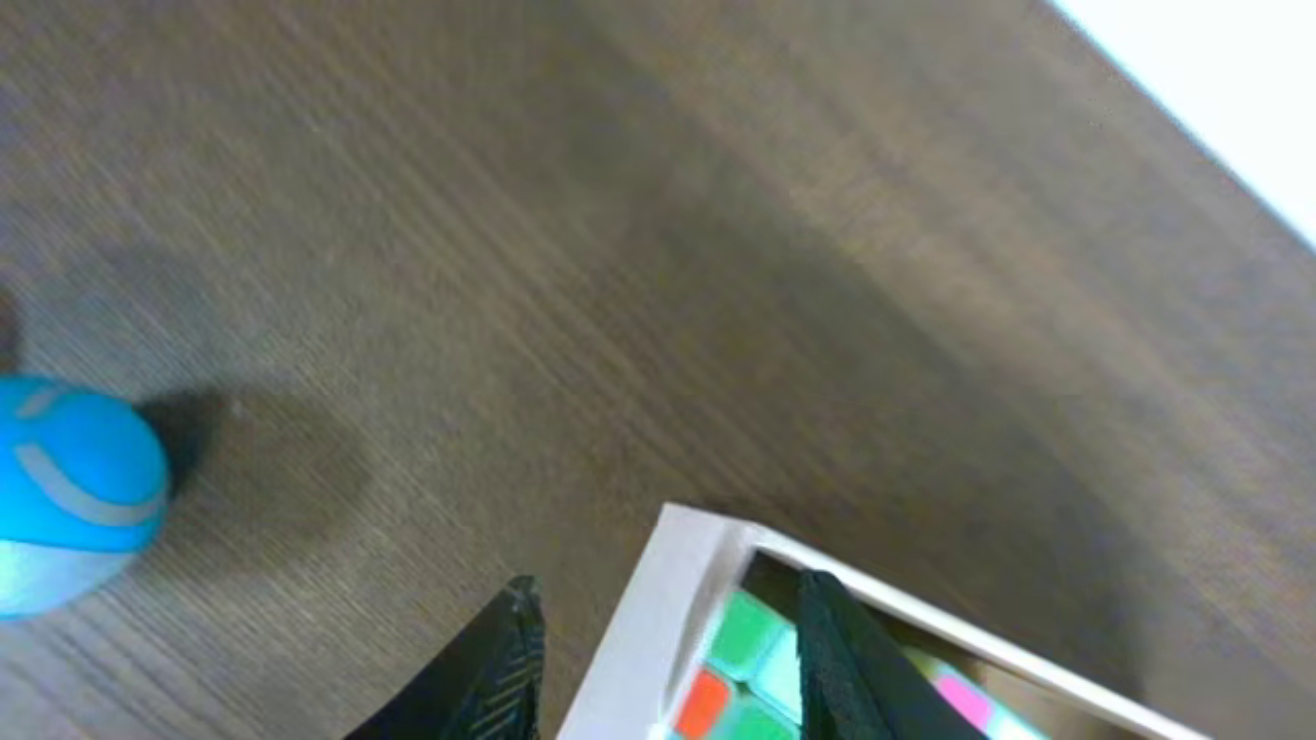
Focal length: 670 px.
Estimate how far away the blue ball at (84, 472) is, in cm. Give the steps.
True size ≈ 5.2 cm
Opposite edges: (84, 389), (84, 593)
Size in the image = 593 − 389 = 204 px
Depth = focal length × true size / size in the image = 670 × 5.2 / 204 = 17.1 cm
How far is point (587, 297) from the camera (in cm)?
22.9
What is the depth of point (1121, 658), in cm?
23.0
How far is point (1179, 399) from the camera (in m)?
0.250
